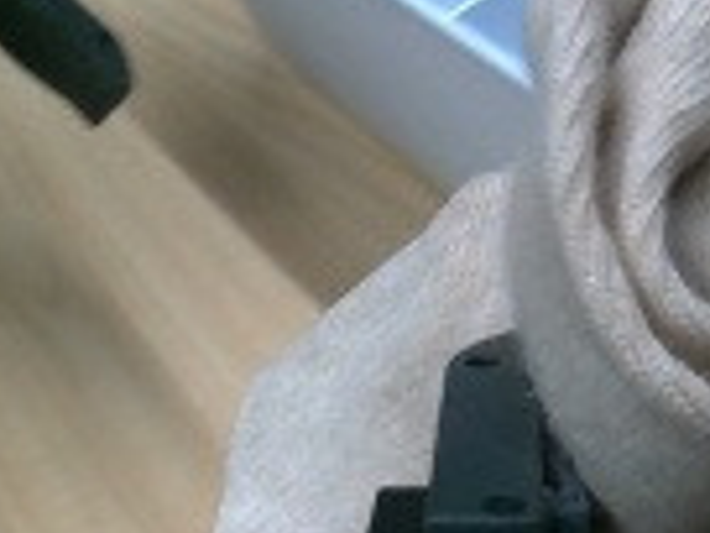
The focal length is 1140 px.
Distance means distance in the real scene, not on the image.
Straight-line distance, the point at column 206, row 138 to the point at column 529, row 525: 29 centimetres.
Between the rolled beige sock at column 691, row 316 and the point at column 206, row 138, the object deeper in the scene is the point at column 206, row 138.
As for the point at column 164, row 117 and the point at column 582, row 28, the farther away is the point at column 164, row 117.
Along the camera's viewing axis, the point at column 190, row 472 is 27 centimetres out.
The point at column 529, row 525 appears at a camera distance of 7 centimetres.
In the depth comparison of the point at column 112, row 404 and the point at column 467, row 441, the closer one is the point at column 467, row 441.
